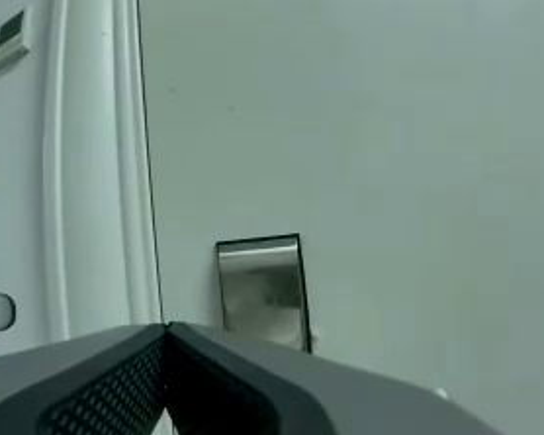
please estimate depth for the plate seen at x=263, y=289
roughly 236 mm
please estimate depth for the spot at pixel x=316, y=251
roughly 242 mm
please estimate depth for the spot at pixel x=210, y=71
roughly 253 mm
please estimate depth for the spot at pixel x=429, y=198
roughly 235 mm
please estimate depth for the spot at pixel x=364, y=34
roughly 242 mm
